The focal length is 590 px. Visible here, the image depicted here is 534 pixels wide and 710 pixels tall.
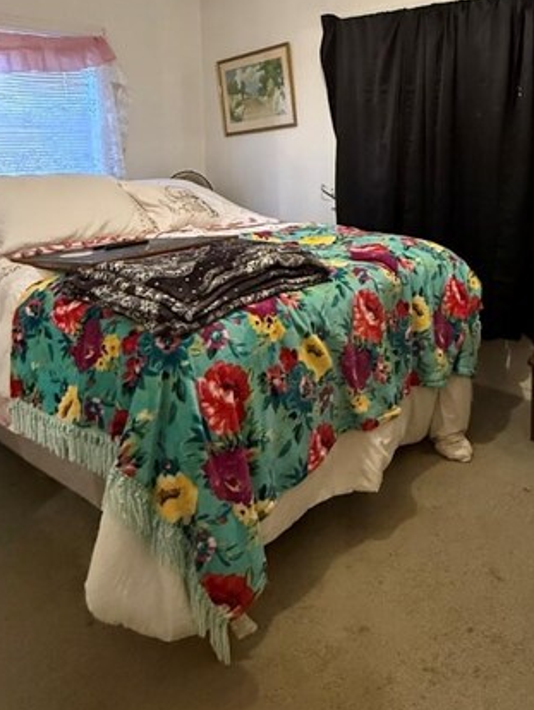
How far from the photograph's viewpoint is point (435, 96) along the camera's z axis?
2.61 meters

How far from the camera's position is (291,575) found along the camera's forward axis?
1916 mm

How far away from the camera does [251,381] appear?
1.56m

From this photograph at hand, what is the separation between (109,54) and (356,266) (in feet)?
7.84

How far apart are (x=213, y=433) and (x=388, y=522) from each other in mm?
885

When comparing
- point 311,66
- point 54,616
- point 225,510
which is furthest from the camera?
point 311,66

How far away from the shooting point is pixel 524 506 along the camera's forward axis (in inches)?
82.3

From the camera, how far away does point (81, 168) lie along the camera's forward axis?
3505mm

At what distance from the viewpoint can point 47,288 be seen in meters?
1.92

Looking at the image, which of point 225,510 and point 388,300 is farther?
point 388,300

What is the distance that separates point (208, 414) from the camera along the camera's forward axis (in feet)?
4.82

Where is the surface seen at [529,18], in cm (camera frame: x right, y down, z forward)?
(115, -147, 219)

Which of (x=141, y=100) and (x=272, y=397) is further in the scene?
(x=141, y=100)

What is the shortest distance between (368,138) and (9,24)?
6.67ft

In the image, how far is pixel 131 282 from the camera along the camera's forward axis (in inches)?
69.4

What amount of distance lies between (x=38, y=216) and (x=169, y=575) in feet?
5.26

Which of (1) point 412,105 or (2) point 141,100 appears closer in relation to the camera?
(1) point 412,105

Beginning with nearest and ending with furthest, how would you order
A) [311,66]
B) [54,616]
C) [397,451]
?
[54,616] → [397,451] → [311,66]

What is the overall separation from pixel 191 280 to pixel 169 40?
2666 millimetres

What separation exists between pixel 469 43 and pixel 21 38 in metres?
2.40

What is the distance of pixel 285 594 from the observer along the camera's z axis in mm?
1850

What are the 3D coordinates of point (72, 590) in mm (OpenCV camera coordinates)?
(-523, 611, 1928)

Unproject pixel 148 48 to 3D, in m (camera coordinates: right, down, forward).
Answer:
(-0.77, -1.99, 3.52)
